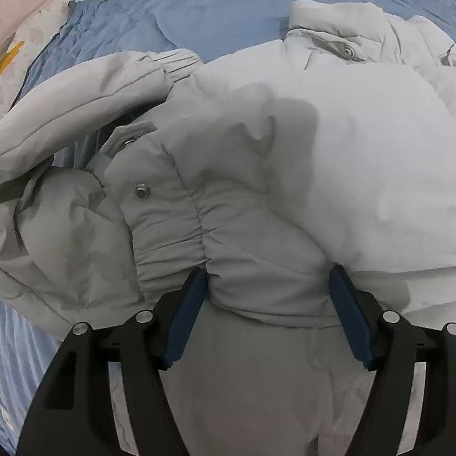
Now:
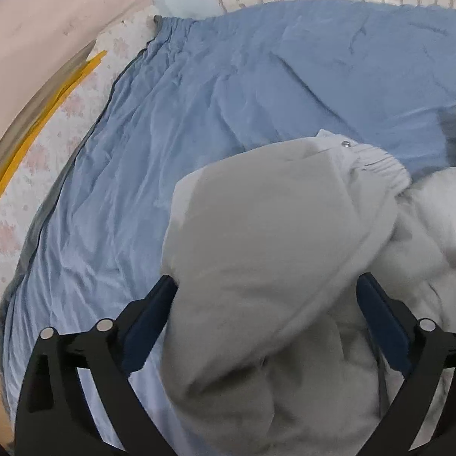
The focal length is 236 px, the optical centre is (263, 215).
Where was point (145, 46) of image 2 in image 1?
[58, 31]
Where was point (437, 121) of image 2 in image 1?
[277, 28]
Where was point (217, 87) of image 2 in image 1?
[99, 50]
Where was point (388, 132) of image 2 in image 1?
[218, 44]
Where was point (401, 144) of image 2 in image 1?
[227, 49]
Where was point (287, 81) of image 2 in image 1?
[150, 31]
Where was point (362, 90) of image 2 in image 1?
[210, 21]
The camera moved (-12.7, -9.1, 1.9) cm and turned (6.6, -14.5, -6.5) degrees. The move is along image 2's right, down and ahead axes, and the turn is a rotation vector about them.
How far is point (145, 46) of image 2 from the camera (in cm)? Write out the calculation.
Same point in image 1: (58, 31)
Lens distortion: too large to triangulate
Depth ≈ 63.8 cm
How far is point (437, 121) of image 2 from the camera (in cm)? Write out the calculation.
Same point in image 1: (277, 28)
Lens distortion: too large to triangulate
Depth ≈ 23.9 cm
